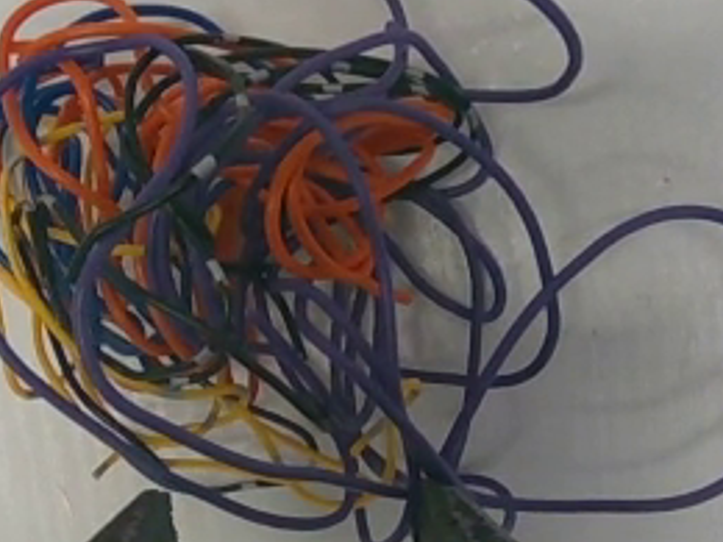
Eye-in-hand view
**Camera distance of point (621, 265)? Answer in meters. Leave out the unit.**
0.18

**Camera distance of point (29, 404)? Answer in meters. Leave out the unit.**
0.20

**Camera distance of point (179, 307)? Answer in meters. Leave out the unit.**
0.16

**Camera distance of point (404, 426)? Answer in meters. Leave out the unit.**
0.17

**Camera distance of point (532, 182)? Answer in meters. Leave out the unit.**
0.18

